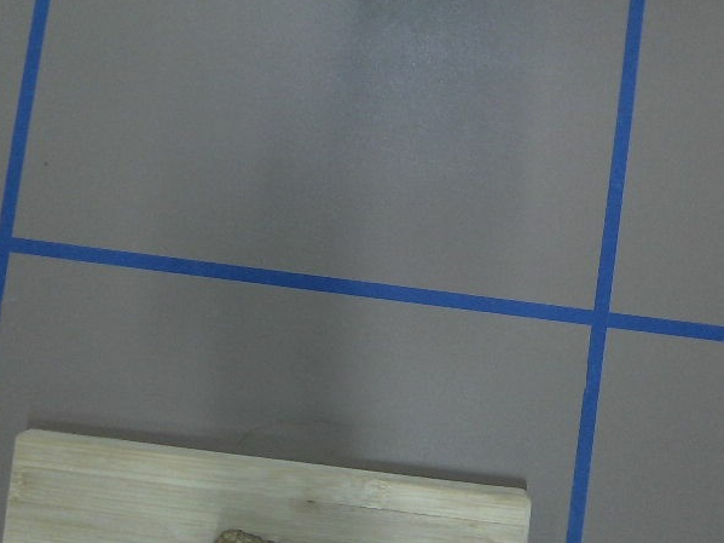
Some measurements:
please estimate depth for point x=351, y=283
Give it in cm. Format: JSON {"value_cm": 37.5}
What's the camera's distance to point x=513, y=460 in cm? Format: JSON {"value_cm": 36.6}
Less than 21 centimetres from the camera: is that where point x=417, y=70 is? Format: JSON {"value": false}
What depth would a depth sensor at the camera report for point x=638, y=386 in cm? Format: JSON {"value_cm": 36.6}
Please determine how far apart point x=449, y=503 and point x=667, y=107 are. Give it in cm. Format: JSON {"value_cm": 29.9}
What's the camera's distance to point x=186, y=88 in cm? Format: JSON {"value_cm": 38.2}
